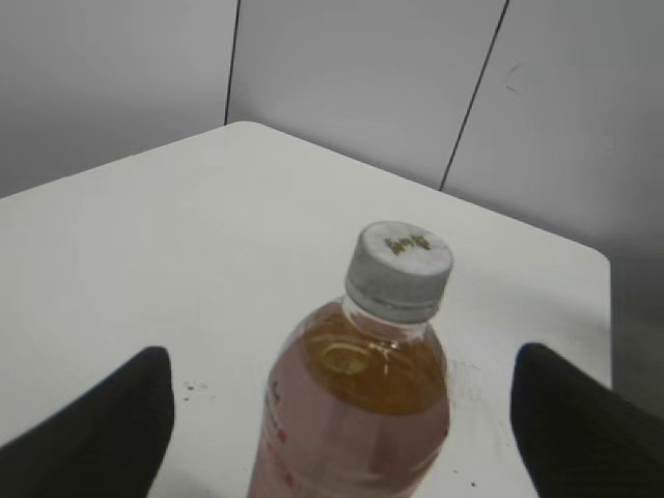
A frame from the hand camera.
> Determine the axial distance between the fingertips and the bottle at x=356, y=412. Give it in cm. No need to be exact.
2
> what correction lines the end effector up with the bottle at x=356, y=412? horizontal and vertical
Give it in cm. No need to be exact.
right 0, down 3
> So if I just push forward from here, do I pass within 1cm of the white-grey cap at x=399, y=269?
no
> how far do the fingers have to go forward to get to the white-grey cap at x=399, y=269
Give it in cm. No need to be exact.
3
